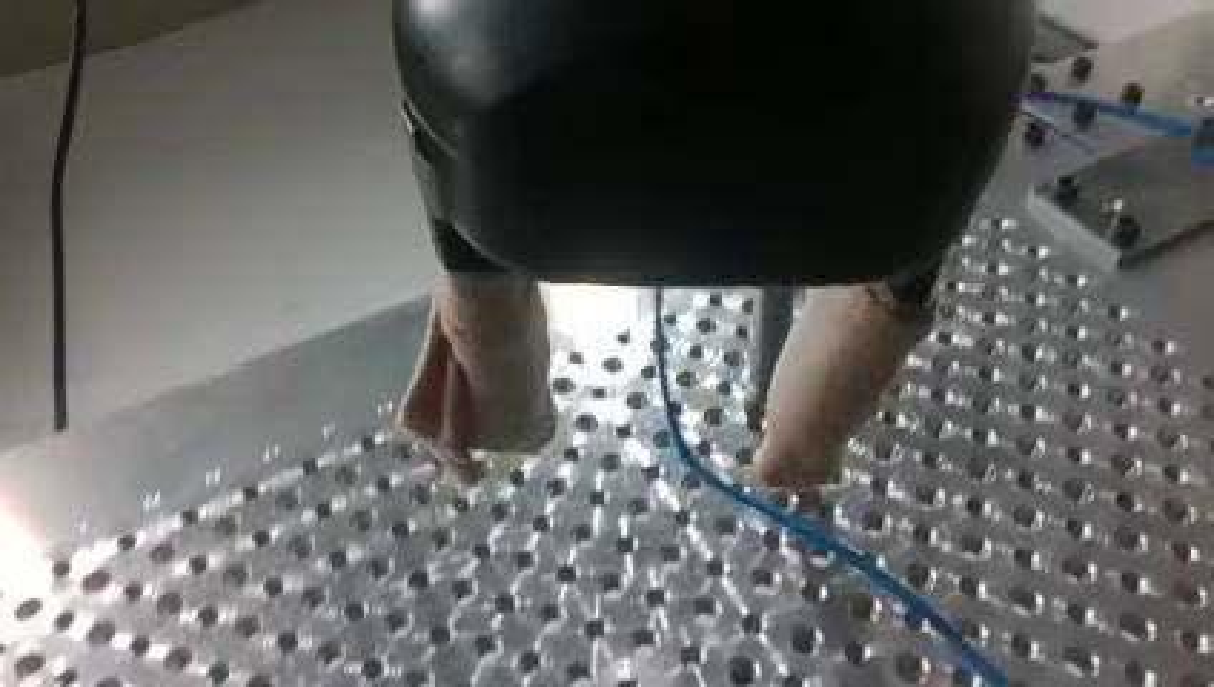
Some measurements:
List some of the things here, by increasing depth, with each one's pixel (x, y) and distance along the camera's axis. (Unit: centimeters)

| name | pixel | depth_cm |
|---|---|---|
| metal plate | [1040, 468] | 27.5 |
| black bolt | [1123, 230] | 33.4 |
| black bolt | [1066, 190] | 35.3 |
| black cable | [58, 273] | 35.8 |
| metal plate | [1158, 181] | 35.8 |
| blue cable | [1175, 127] | 38.3 |
| black bolt | [1083, 113] | 39.9 |

